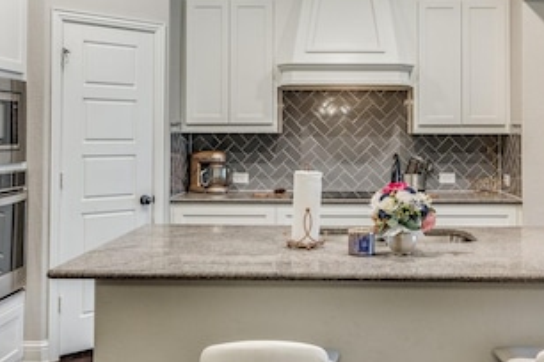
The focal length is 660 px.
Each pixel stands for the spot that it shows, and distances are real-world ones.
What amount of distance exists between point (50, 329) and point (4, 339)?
0.31 metres

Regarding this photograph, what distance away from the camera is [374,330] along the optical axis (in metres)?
2.53

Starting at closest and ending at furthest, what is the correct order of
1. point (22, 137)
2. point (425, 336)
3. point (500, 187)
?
point (425, 336) < point (22, 137) < point (500, 187)

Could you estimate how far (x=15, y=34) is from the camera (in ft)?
12.8

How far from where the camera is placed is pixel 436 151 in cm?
508

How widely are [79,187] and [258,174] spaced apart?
4.81ft

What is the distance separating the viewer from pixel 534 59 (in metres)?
4.34

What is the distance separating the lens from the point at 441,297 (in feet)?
8.17

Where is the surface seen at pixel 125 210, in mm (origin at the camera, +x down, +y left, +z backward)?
(179, 939, -4467)

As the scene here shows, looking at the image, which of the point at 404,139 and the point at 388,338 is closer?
the point at 388,338

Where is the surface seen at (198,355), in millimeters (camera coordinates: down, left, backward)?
(641, 264, -2571)

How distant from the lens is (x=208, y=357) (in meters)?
2.11

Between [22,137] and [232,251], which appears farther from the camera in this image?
[22,137]

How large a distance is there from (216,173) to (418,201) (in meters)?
2.81

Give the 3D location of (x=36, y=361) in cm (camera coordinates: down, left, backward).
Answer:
(105, 137, -420)

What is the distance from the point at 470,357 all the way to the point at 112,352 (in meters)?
1.33

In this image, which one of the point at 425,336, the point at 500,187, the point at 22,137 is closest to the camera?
the point at 425,336

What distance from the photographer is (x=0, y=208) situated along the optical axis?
3.84m

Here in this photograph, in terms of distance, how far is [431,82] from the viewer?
4.77m

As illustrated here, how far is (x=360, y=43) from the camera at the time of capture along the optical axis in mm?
4667

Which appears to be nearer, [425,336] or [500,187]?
[425,336]

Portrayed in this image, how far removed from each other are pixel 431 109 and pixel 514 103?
600 millimetres

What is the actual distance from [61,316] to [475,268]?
282 centimetres
